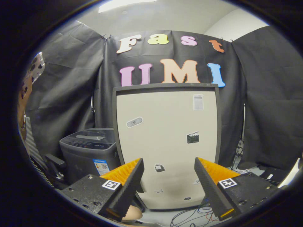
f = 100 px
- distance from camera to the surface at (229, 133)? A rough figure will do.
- 80 cm
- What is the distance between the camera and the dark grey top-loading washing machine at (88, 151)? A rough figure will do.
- 37 cm
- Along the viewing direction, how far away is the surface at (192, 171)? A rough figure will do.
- 32 cm
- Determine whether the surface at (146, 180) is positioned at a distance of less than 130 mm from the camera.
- no
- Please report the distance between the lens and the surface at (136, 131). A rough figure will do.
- 33 cm
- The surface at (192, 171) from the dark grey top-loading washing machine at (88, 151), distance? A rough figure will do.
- 45 cm
